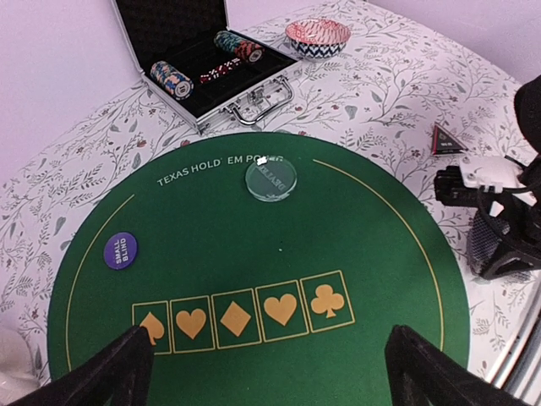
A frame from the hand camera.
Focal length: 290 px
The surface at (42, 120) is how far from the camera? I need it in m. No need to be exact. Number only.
0.40

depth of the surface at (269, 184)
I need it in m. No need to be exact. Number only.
0.33

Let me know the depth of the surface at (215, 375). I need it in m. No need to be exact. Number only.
0.23

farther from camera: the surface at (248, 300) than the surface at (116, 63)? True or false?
False

